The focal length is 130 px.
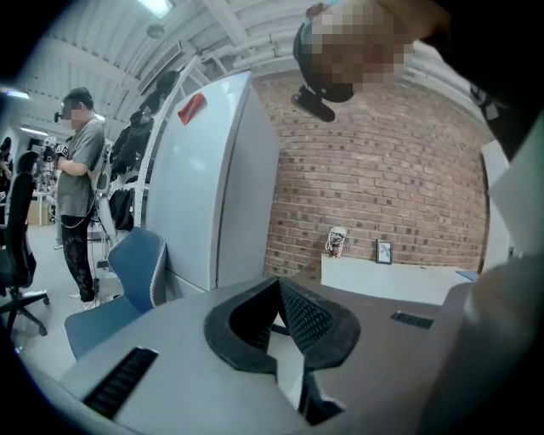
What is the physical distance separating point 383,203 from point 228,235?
912 mm

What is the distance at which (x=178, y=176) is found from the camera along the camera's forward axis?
1.300 feet

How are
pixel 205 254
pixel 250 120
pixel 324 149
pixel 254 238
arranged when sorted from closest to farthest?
pixel 205 254 < pixel 250 120 < pixel 254 238 < pixel 324 149

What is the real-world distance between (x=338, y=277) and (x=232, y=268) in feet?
1.409

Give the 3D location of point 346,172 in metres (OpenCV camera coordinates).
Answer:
(0.471, -0.292, 0.759)

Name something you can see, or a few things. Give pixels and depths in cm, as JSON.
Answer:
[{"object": "cup", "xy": [337, 242], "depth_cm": 66.8}]

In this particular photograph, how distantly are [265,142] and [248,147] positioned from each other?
0.593 ft

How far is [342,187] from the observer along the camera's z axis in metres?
0.768

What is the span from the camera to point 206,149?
0.358m

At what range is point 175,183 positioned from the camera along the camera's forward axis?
399 mm

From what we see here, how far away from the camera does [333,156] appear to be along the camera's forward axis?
78.5cm

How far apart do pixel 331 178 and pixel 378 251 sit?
556 mm

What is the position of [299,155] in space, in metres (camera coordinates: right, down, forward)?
(0.177, -0.439, 0.859)

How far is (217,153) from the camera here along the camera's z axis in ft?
1.129

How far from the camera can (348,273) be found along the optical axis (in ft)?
1.606

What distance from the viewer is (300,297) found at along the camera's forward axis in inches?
2.99

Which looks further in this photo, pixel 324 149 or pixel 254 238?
pixel 324 149

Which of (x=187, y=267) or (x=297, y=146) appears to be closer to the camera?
(x=187, y=267)
